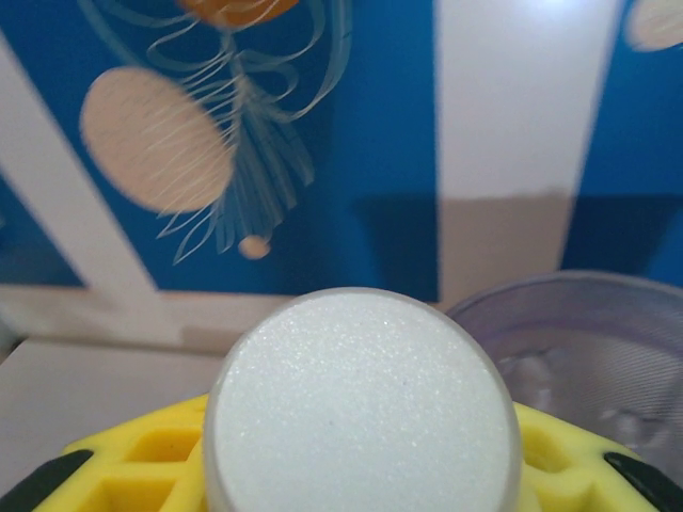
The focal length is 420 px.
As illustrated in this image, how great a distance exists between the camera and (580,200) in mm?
392

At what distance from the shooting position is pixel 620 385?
353 mm

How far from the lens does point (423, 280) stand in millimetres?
503

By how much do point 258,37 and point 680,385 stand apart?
442 millimetres

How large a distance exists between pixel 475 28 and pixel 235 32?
0.648 ft

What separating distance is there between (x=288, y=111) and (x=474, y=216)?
0.211m

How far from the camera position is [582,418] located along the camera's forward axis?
369mm

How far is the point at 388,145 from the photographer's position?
0.396 meters

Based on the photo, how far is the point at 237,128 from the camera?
41.8cm

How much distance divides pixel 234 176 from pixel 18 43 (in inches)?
9.35

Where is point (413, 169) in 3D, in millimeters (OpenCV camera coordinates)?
(72, -85, 408)

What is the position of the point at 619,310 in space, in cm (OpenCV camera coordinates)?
(21.9, 4.3, 32.6)

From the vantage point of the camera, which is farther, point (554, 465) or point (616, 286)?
point (616, 286)

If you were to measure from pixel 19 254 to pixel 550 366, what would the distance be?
73.8 centimetres

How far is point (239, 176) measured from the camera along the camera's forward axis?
0.457m

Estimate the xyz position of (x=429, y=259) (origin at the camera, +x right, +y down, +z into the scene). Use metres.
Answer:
(0.103, 0.004, 0.479)

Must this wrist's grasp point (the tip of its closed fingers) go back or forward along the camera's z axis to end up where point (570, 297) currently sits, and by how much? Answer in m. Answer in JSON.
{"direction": "forward", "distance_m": 0.240}

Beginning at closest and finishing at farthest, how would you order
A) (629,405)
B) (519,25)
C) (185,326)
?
(519,25) < (629,405) < (185,326)

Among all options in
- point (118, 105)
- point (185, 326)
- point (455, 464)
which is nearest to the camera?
point (455, 464)

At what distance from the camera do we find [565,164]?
0.372m

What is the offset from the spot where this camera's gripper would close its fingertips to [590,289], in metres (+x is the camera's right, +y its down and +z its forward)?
(0.195, -0.007, 0.232)

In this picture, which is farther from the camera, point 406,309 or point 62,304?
point 62,304

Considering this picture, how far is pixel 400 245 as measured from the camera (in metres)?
0.475

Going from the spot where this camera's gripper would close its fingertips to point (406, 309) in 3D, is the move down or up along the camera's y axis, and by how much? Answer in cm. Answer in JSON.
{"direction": "up", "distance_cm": 2.6}

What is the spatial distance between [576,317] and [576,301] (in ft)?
0.057

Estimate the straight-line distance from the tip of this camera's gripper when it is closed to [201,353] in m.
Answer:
0.653

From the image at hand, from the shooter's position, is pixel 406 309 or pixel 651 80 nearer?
pixel 406 309
